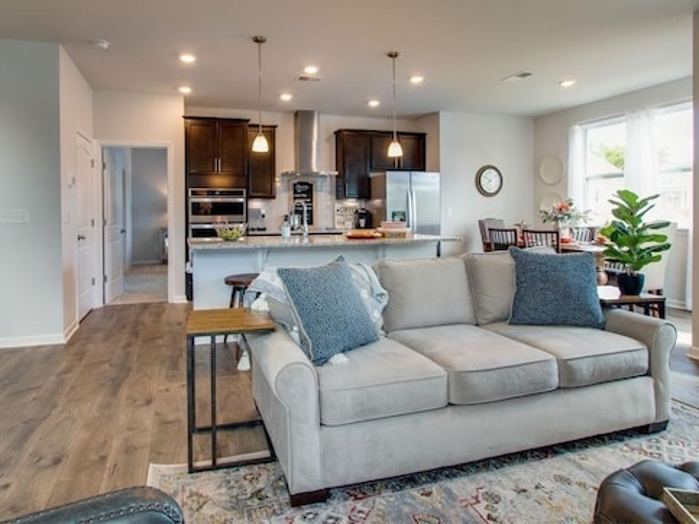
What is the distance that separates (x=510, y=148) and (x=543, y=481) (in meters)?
6.60

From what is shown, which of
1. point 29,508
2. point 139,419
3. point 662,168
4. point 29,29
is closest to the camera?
point 29,508

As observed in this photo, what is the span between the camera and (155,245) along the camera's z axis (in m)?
11.3

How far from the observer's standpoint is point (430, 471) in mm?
2191

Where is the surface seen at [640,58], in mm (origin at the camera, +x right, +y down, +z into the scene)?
(2875, -2021, 5180)

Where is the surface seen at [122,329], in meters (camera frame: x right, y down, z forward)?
(-2.29, 0.68, 4.86)

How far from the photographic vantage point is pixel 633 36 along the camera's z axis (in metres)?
4.55

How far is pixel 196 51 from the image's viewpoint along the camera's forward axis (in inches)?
177

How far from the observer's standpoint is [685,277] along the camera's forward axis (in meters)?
6.10

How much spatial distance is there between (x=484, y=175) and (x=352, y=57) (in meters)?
3.65

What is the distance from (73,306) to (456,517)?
4309 millimetres

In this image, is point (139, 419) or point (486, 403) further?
point (139, 419)

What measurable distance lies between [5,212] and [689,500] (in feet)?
15.9

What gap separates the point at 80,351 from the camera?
4.06 metres

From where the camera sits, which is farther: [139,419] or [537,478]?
[139,419]

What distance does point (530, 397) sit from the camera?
91.1 inches

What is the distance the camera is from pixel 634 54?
5.04 meters

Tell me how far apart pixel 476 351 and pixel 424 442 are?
49 cm

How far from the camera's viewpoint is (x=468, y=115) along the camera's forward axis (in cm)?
764

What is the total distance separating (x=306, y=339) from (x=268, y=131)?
5.25 meters

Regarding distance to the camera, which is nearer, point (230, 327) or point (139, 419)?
point (230, 327)

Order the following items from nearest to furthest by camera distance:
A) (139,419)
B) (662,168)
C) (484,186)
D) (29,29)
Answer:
(139,419) < (29,29) < (662,168) < (484,186)

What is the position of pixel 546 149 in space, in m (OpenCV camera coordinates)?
(2.99, -1.71, 7.86)
